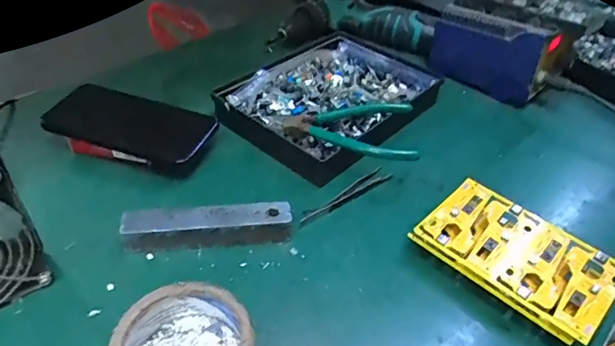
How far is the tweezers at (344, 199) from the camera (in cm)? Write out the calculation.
Edge pixels: (298, 225), (390, 173)
Actual size parallel to the image plane ≈ 10.3 cm
Size in the image = √((390 - 298)² + (225 - 173)²) = 106 px
Focal length ≈ 470 px
Distance from the camera = focal length × actual size / size in the image = 470 × 10.3 / 106 = 45.7 cm
